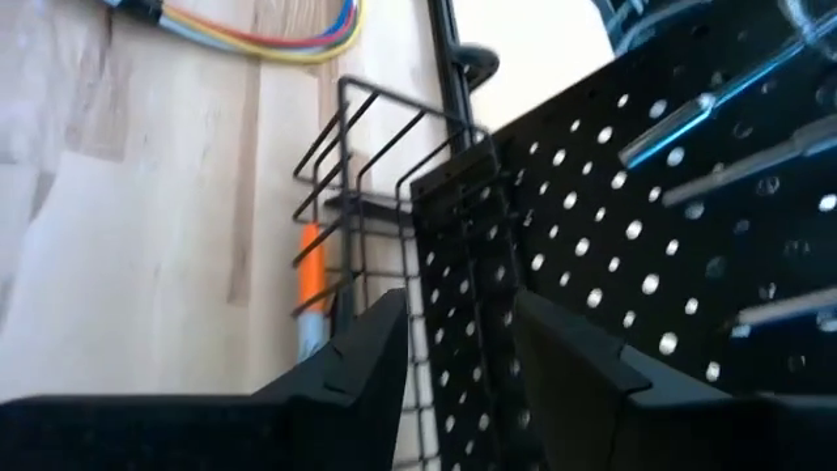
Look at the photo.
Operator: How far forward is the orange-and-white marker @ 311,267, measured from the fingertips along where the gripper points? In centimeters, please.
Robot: Approximately 10.8 cm
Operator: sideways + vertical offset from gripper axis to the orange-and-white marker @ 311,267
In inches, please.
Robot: 2.8 in to the left, 1.5 in down
